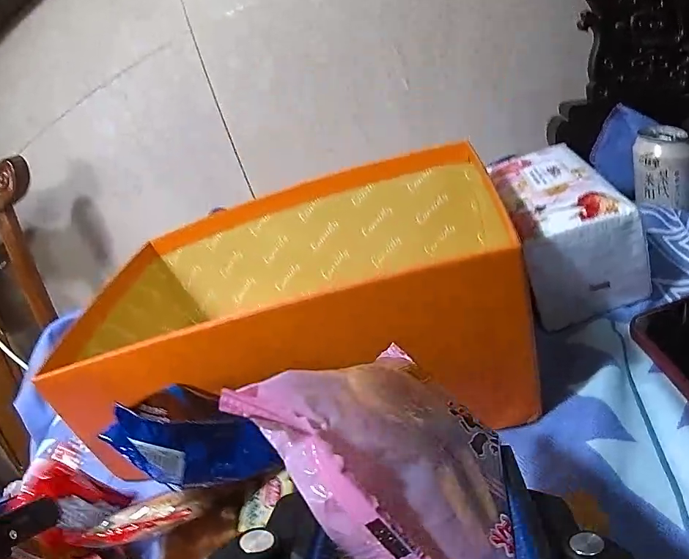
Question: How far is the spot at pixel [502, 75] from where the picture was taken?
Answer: approximately 19.2 inches

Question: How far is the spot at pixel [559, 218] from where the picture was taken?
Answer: approximately 10.6 inches

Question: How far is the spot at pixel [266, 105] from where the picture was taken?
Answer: approximately 21.5 inches

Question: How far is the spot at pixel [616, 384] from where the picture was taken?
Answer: approximately 8.7 inches

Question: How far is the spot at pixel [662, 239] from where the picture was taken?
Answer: approximately 12.5 inches

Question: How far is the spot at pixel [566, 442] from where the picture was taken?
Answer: approximately 8.2 inches

